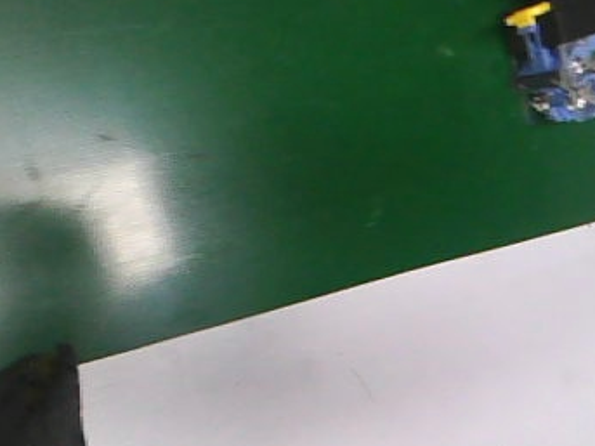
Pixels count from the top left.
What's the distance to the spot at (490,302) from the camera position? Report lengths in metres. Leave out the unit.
0.318
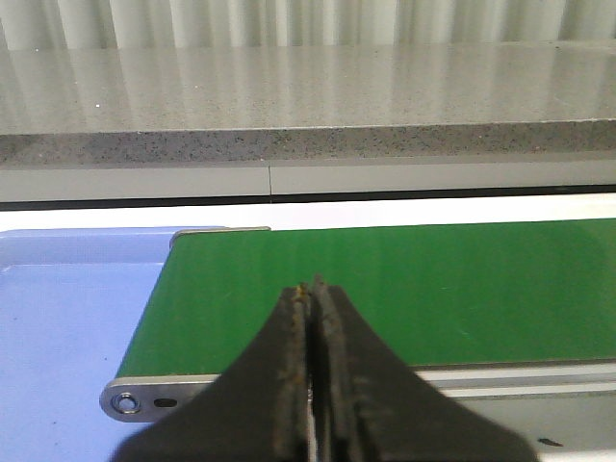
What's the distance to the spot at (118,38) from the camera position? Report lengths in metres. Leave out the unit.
1.028
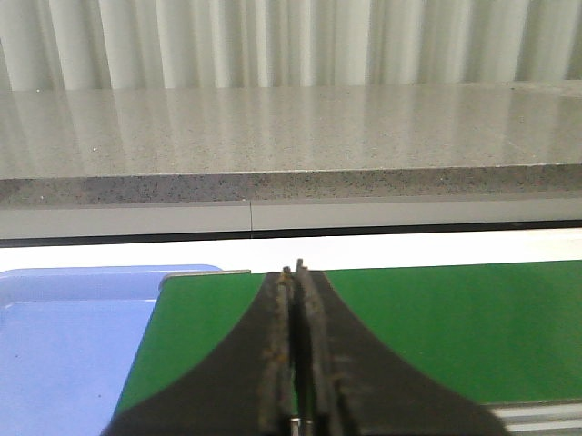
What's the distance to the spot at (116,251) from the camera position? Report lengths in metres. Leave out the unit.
0.574
